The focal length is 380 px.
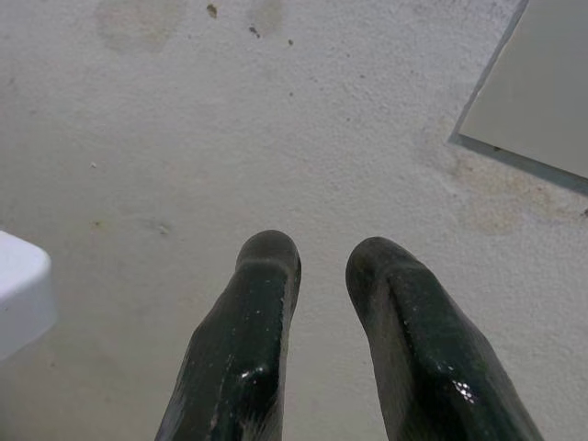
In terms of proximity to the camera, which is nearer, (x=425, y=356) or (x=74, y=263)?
(x=425, y=356)

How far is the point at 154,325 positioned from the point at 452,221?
0.984 ft

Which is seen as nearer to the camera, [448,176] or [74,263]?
[448,176]

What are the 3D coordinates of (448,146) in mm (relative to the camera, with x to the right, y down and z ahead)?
(96, -46, 236)

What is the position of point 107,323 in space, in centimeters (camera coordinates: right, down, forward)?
(-20.4, 11.2, 40.0)

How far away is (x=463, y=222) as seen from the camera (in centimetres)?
24.8

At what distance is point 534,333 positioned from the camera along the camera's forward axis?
257 millimetres

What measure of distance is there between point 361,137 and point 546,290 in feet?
0.520

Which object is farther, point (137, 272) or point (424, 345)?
point (137, 272)

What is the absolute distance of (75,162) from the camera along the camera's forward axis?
339 millimetres

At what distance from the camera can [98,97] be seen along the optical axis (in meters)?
0.309

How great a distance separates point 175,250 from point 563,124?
30.1 cm

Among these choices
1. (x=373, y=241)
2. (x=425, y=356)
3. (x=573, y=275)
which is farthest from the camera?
(x=573, y=275)

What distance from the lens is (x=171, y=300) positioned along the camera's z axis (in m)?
0.361

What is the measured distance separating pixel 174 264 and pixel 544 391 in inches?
12.27

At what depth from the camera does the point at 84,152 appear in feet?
1.094

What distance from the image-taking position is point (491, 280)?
0.833 feet

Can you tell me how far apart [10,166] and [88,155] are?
0.102 m

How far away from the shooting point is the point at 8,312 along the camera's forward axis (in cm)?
18.8

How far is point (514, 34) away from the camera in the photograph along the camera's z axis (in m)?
0.206

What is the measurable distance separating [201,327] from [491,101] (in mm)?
222

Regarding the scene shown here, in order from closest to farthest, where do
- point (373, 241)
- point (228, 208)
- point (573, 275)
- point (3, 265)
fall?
point (373, 241) < point (3, 265) < point (573, 275) < point (228, 208)

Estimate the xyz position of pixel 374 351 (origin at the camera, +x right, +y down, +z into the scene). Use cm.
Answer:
(1.8, 3.0, 8.5)
